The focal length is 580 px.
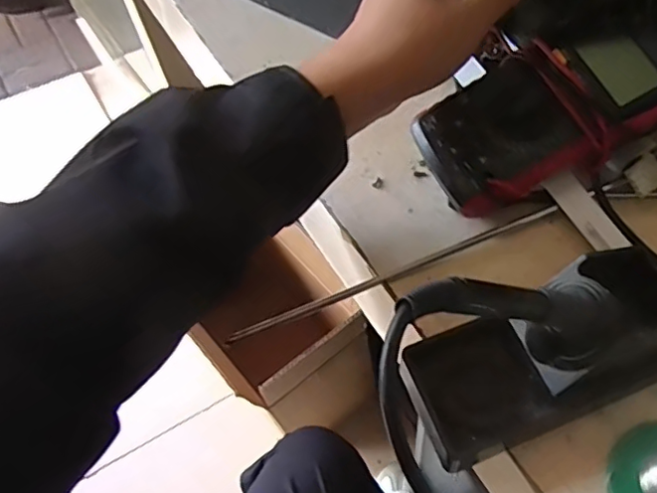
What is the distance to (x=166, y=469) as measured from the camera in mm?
1083

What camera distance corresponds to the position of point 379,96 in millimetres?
326

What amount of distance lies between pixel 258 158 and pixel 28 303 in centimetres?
12.2

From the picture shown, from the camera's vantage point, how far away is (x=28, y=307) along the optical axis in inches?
10.86

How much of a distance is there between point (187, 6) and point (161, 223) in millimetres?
320

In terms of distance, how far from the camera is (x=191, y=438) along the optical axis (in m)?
1.103

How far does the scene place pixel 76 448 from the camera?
0.291m

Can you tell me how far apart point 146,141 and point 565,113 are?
0.785ft

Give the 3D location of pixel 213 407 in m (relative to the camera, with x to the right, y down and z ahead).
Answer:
(-0.215, 0.307, 1.120)

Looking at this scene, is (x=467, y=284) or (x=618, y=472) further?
(x=618, y=472)

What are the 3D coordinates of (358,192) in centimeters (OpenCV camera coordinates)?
(2.2, -3.7, 41.4)

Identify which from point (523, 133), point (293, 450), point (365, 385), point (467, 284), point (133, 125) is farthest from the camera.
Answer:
point (365, 385)

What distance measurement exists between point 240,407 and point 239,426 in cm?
3.8

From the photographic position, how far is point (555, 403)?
0.952ft

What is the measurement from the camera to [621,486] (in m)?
0.278

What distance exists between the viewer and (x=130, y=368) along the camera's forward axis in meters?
0.307

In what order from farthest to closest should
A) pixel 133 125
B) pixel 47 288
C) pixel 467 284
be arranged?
pixel 133 125 → pixel 47 288 → pixel 467 284

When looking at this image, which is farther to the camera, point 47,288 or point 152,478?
point 152,478

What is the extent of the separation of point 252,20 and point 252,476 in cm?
45.9

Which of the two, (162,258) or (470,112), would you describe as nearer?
(162,258)

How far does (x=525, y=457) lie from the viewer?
0.979 ft

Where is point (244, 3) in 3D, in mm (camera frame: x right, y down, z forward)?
(-68, -205, 532)

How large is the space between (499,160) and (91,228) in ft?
0.757
